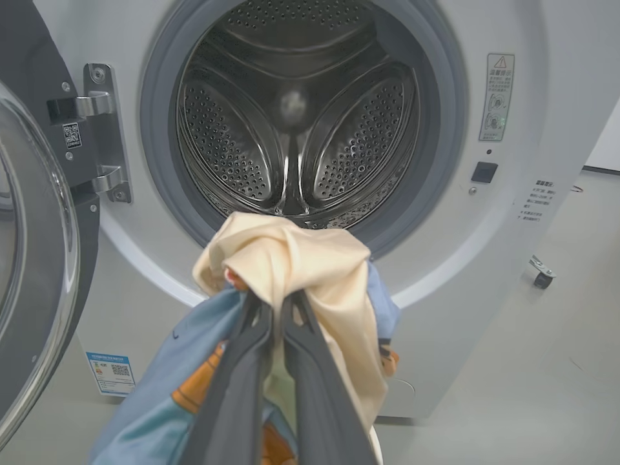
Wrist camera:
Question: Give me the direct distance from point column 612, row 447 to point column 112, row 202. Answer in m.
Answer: around 0.954 meters

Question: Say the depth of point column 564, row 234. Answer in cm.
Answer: around 153.6 centimeters

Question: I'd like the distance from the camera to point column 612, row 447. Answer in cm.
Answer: around 61.0 centimeters

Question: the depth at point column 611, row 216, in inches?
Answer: around 74.1 inches

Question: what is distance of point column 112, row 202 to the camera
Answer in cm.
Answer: around 34.2 centimeters

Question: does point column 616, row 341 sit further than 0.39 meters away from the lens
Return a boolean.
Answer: true

